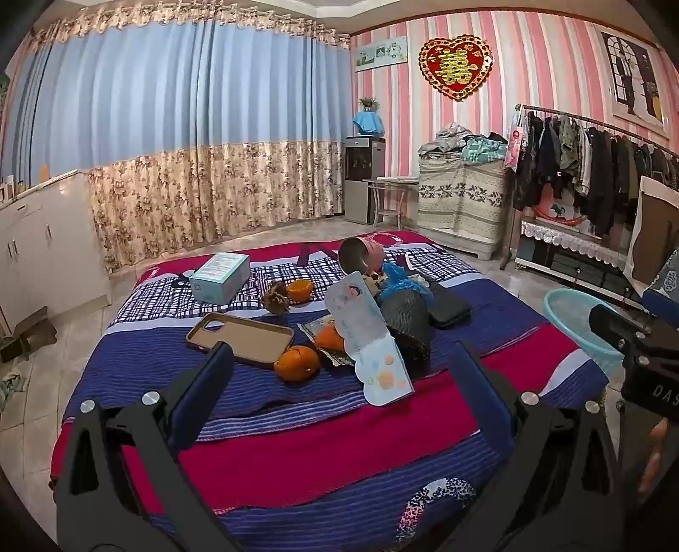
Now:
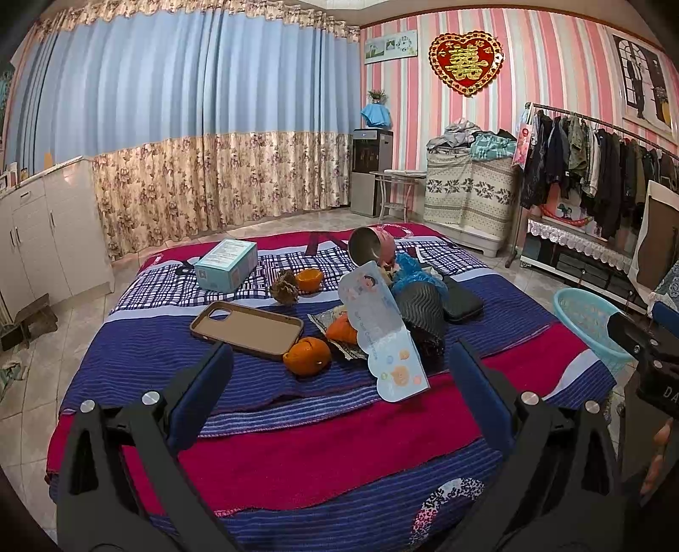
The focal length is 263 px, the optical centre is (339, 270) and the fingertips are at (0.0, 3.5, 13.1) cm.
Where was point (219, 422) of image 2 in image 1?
[214, 427]
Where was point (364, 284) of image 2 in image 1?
[349, 293]
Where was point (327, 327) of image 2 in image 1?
[316, 336]
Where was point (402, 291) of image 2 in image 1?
[388, 299]
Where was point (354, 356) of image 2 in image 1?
[342, 363]
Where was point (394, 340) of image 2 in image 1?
[379, 347]
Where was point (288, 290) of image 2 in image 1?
[279, 301]
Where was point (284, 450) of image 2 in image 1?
[275, 452]
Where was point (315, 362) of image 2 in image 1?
[304, 369]
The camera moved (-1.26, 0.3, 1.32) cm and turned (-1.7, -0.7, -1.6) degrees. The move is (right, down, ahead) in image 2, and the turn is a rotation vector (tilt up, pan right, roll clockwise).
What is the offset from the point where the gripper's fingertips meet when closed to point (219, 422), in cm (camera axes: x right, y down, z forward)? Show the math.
In image 1: (214, 427)
Lens distortion: too large to triangulate
Estimated depth ≈ 19.6 cm
Right of the camera ≈ -11.2 cm
Down from the camera ≈ 14.3 cm
From the fingertips = (right, down, depth) − fingertips = (-11.2, 14.3, 19.6) − (0.0, 3.5, 13.1) = (-11.2, 10.8, 6.5) cm
Would the fingertips close on that exact spot? no
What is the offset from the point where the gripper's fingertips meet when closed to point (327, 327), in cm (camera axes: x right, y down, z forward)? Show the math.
In image 1: (316, 336)
Lens distortion: small
With the camera's turn undone = (316, 336) rotated by (1.7, 0.7, 1.6) degrees = (318, 327)
Parallax in x = 318 − 327 = -9 px, too small to triangulate
Estimated depth ≈ 30.7 cm
Right of the camera ≈ -1.3 cm
Down from the camera ≈ 6.8 cm
From the fingertips = (right, down, depth) − fingertips = (-1.3, 6.8, 30.7) − (0.0, 3.5, 13.1) = (-1.3, 3.3, 17.6) cm
Would the fingertips close on that exact spot? no
